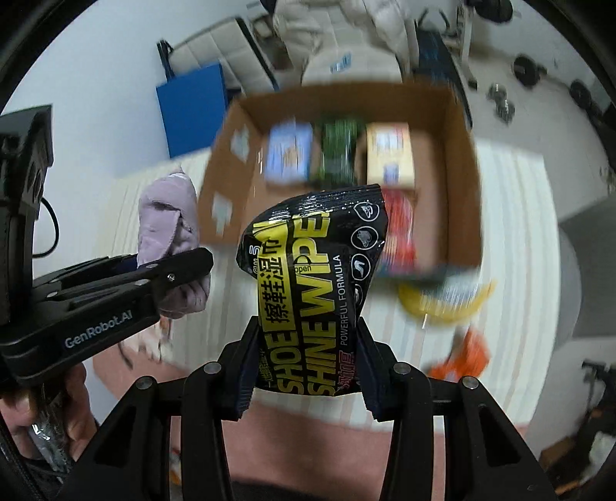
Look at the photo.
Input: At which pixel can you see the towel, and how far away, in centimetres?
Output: column 169, row 220, 12.7cm
